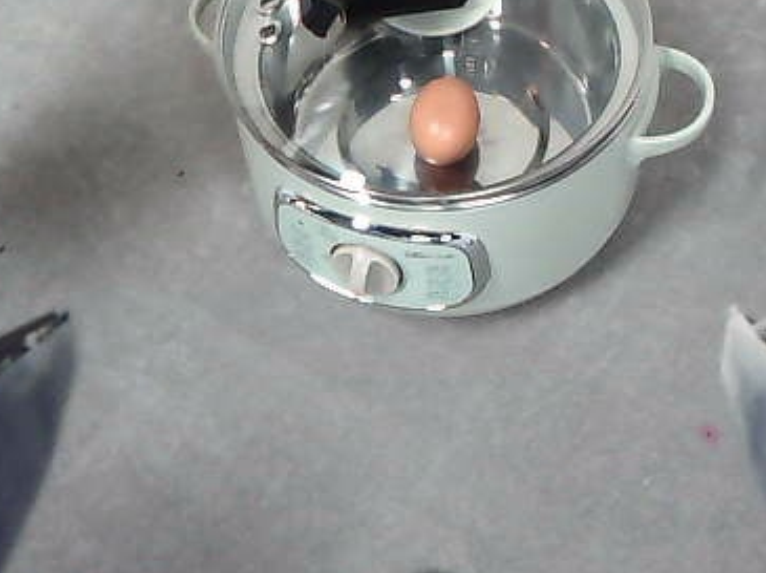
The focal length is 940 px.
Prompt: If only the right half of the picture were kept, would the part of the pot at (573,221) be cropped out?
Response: No.

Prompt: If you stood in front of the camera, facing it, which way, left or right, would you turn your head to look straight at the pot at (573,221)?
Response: Left.

